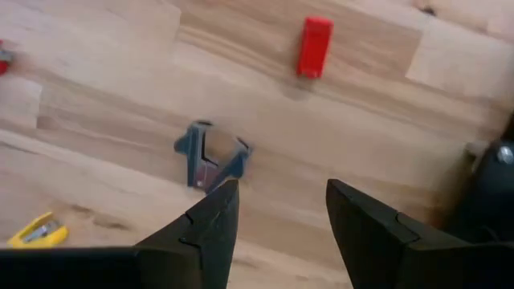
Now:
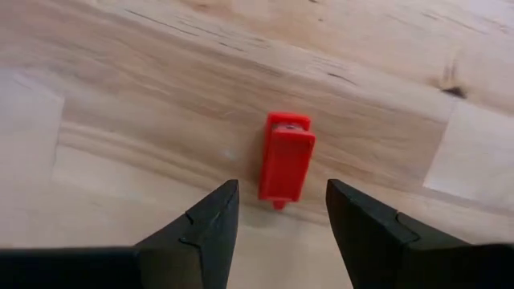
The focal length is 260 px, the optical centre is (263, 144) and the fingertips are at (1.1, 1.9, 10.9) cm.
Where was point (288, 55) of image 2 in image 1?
out of view
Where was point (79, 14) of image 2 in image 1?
out of view
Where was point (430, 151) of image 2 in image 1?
[410, 52]
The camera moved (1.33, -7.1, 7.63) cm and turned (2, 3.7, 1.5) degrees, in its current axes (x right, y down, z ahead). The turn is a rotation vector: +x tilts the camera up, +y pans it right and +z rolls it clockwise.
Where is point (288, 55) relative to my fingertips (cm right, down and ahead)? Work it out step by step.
Same point in image 1: out of view, so can't triangulate
Depth ≈ 12.0 cm
Right of the camera = (x − centre x) × depth ÷ focal length = (288 − 263) × 12.0 ÷ 260 = 1.2 cm
Down from the camera = (y − centre y) × depth ÷ focal length = (55 − 144) × 12.0 ÷ 260 = -4.1 cm
Offset = (right, down, depth) − fingertips = (1.2, -4.1, 12.0) − (1.1, 1.9, 10.9) = (0.1, -6.0, 1.1) cm
If I closed now, would that point be between the fingertips? no
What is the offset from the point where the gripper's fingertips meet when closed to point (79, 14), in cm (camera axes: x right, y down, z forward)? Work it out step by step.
Same point in image 1: out of view, so can't triangulate
Depth ≈ 10.9 cm
Right of the camera ≈ -7.8 cm
Down from the camera ≈ -5.6 cm
Offset = (right, down, depth) − fingertips = (-7.8, -5.6, 10.9) − (1.1, 1.9, 10.9) = (-8.9, -7.5, 0.0) cm
If I closed now, would that point be between the fingertips? no
